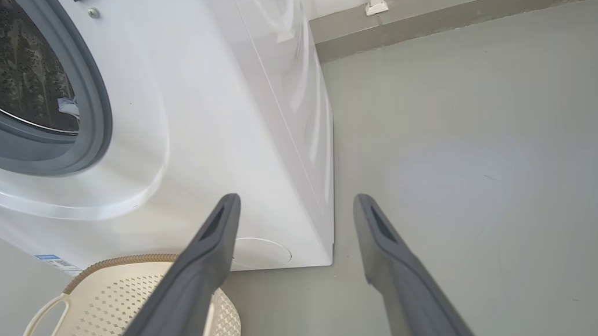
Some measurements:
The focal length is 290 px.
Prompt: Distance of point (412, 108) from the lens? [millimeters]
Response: Approx. 687mm.

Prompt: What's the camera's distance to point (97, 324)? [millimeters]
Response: Approx. 458mm.

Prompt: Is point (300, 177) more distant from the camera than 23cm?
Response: Yes.

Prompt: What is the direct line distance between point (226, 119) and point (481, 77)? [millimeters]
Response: Approx. 694mm.

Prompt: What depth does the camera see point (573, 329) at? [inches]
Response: Approx. 13.0in.

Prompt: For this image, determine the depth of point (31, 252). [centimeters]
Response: Approx. 51.1cm.

